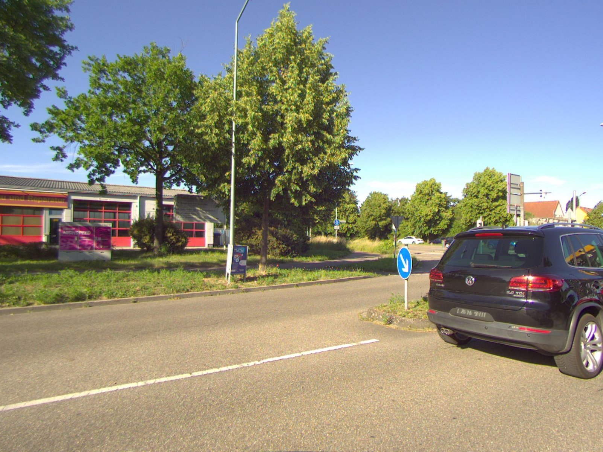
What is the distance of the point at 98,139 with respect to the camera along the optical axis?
54.4ft

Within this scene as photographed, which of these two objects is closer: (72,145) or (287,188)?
(287,188)

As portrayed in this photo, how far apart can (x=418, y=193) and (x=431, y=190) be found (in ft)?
8.16

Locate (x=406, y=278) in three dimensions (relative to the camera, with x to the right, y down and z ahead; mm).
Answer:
(3880, 1879, 13662)

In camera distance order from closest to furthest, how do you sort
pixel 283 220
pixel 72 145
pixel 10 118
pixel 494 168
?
pixel 10 118
pixel 72 145
pixel 283 220
pixel 494 168

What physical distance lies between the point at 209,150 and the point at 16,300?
644 centimetres

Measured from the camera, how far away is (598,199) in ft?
195

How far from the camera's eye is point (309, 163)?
12061mm

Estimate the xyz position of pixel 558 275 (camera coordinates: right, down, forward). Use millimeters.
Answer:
(2766, 508, 3991)

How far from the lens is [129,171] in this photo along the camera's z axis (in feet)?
53.9

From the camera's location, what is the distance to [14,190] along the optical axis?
2508 cm

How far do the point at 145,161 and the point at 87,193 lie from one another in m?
12.1

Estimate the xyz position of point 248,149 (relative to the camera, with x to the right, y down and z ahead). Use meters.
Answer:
(-1.68, -2.32, 11.75)

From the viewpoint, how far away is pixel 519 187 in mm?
33093

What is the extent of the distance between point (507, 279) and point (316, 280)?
9.11 metres

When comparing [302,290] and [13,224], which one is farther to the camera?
[13,224]

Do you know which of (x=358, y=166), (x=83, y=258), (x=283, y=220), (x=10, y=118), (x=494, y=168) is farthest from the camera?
(x=494, y=168)

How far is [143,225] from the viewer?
1920 centimetres

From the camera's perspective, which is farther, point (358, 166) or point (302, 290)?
point (358, 166)

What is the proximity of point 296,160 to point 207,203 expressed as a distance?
489 inches

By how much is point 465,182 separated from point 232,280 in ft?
197

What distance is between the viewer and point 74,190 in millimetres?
27067

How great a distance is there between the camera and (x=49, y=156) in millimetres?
16404
